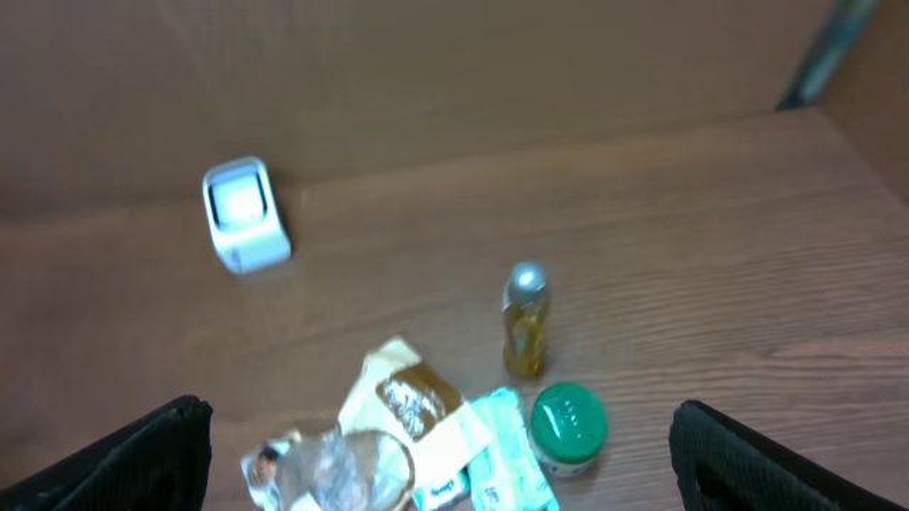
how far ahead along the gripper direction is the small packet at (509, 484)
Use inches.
9.0 in
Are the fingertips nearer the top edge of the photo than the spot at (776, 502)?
yes
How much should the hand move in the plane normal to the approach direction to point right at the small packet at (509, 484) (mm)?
53 mm to the right, then 301 mm down
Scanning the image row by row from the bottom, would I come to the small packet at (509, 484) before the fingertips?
yes
